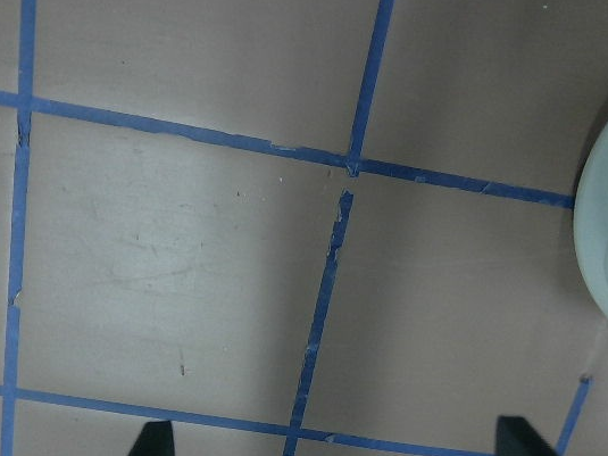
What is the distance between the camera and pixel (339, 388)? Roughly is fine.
Approx. 44 centimetres.
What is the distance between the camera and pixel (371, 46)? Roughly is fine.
Approx. 37 centimetres.
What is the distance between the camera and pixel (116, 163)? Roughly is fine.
Approx. 38 centimetres.
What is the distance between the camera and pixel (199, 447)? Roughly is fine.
Approx. 45 centimetres.
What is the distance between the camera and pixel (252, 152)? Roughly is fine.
Approx. 39 centimetres.
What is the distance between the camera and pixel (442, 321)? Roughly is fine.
Approx. 43 centimetres.
